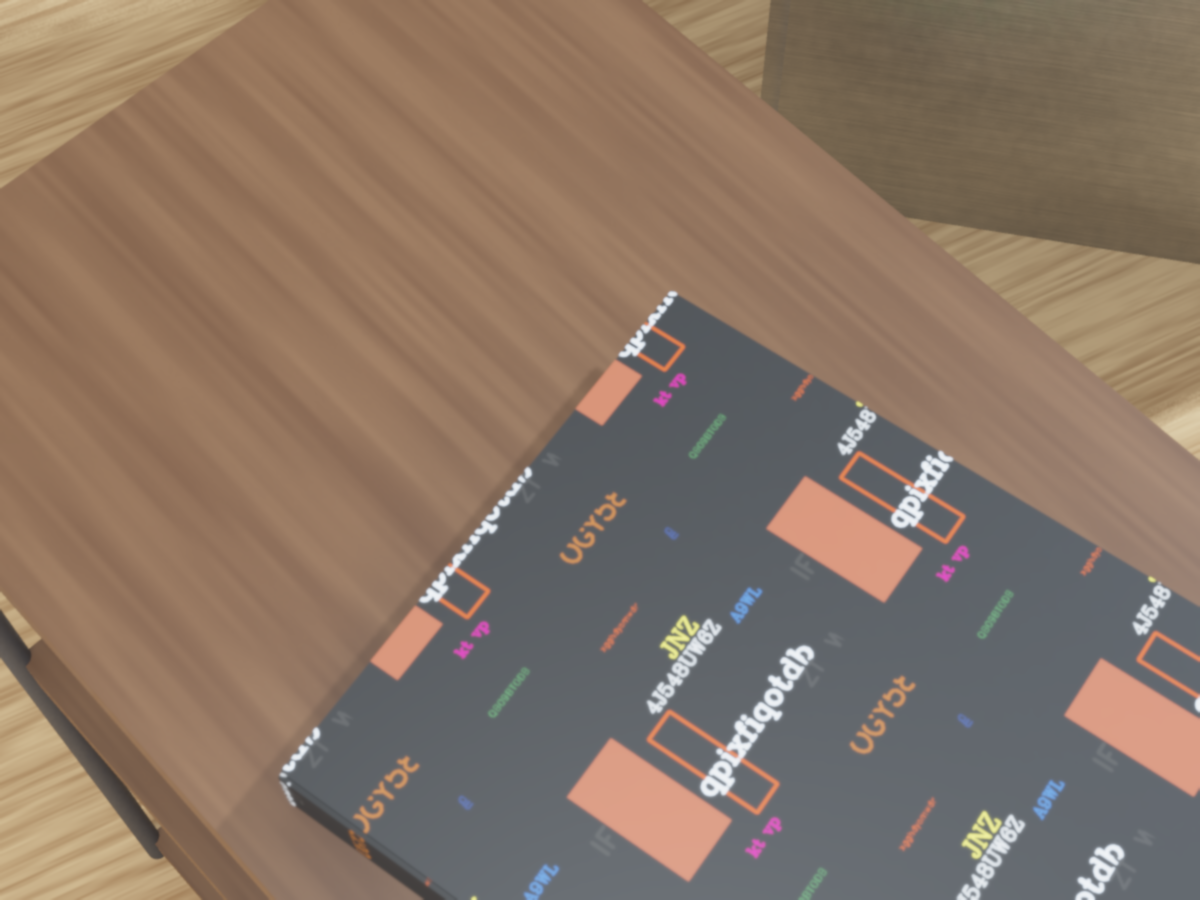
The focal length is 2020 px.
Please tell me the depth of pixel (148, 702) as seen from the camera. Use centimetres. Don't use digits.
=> Thirty-nine centimetres.
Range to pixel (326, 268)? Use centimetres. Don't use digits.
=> Forty-four centimetres.
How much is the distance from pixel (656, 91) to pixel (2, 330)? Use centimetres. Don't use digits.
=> Fifteen centimetres.
